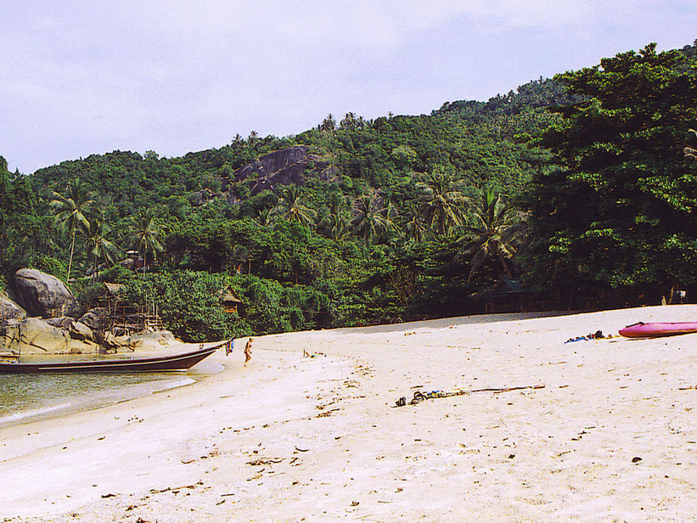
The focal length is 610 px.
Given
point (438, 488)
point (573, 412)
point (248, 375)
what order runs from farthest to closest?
point (248, 375)
point (573, 412)
point (438, 488)

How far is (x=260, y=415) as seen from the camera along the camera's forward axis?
34.1ft

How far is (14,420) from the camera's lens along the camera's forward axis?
1338 cm

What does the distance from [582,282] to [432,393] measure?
2772 cm

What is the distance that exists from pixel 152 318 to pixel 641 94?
110ft

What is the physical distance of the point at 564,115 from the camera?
34.7 meters

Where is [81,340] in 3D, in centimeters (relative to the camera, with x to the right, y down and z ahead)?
(-1736, 516, 3914)

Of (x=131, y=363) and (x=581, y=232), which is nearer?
(x=131, y=363)

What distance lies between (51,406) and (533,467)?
1407 centimetres

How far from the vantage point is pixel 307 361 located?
22608mm

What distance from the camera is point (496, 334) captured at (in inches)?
965

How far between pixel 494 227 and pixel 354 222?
31021mm

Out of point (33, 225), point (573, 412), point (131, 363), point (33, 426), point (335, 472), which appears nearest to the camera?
point (335, 472)

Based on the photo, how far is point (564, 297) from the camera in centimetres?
3713

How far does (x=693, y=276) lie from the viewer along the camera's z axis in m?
29.0

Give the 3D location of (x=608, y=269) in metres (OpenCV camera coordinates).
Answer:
(12.72, 0.41, 30.31)

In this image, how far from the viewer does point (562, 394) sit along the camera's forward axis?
28.3 ft

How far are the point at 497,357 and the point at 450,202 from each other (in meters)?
39.6

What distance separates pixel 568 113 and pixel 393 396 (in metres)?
28.7

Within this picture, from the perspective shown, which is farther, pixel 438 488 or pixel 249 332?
pixel 249 332

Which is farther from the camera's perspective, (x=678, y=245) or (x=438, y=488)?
(x=678, y=245)

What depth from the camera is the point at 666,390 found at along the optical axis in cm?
791

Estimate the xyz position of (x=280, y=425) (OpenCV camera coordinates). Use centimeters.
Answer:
(-100, 241, 887)
